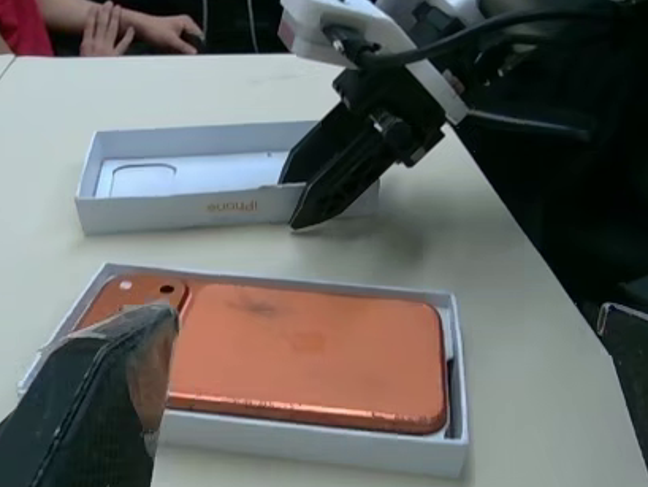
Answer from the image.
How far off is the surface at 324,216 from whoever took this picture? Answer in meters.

The depth is 0.372 m.

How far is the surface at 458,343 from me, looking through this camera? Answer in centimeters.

About 27.8 cm from the camera.

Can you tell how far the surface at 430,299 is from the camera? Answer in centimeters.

Approximately 30.5 cm.

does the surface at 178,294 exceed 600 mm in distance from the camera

no

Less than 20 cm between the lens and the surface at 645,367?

yes

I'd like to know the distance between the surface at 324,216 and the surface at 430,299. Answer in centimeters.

About 9.5 cm, straight-line.

